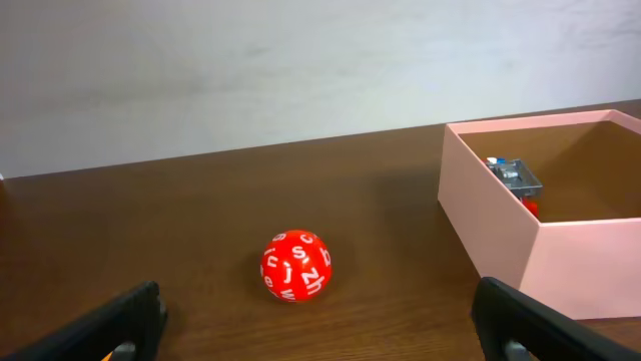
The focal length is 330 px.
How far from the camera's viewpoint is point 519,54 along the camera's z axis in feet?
1.942

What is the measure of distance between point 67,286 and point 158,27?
1.303ft

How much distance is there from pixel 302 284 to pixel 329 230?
0.126 metres

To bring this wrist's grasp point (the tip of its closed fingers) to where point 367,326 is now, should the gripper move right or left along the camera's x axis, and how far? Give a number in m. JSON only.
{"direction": "right", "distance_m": 0.039}

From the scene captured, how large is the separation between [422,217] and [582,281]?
0.177 meters

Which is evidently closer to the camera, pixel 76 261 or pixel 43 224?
pixel 76 261

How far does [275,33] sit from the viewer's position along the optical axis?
53.7 cm

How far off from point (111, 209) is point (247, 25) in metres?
0.356

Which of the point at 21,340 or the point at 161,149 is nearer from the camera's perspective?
the point at 21,340

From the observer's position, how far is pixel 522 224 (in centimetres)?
23.0

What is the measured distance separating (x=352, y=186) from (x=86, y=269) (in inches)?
13.57

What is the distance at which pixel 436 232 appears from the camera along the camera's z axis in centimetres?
36.9

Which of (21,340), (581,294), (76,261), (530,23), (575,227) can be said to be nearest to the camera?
(575,227)

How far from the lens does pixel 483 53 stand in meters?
0.586

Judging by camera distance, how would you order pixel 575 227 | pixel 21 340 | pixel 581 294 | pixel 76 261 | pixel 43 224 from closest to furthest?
pixel 575 227 → pixel 581 294 → pixel 21 340 → pixel 76 261 → pixel 43 224

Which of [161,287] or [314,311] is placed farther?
[161,287]

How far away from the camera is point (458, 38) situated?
569mm

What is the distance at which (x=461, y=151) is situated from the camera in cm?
33.4

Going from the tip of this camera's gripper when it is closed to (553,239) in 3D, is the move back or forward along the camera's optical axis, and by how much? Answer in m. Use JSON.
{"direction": "forward", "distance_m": 0.119}

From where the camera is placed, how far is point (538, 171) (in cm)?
39.6

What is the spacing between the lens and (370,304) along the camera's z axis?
0.294 meters

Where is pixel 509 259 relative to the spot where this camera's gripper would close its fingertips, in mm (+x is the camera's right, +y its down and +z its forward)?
(147, 27, 157)

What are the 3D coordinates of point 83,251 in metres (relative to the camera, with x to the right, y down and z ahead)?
(-0.297, 0.087, 0.401)

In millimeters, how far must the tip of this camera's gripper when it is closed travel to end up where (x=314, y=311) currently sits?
215

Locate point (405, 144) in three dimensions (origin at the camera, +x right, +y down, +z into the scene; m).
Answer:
(0.147, -0.065, 0.574)

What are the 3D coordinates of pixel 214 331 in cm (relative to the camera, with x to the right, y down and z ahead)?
(-9.4, 13.2, 28.5)

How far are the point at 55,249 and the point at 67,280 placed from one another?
0.262 feet
